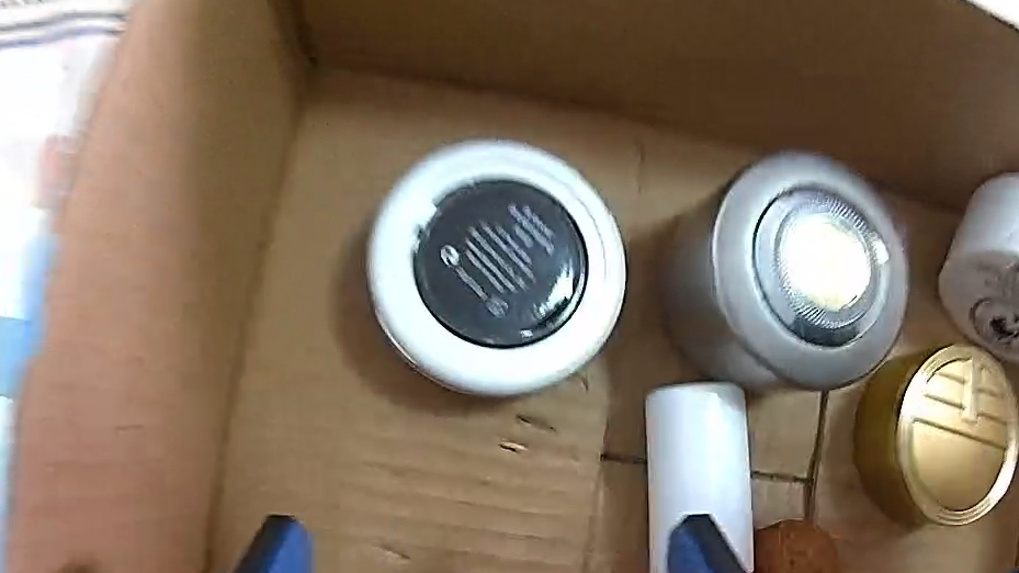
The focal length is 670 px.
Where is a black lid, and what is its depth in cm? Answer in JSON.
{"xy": [496, 298], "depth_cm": 17.6}
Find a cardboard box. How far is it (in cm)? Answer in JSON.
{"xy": [217, 215], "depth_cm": 15.8}
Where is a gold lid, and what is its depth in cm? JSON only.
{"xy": [943, 452], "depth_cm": 18.0}
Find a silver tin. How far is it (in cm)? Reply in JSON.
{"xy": [794, 272], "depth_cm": 16.1}
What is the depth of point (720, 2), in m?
0.15
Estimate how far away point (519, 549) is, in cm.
19.1
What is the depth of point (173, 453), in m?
0.15
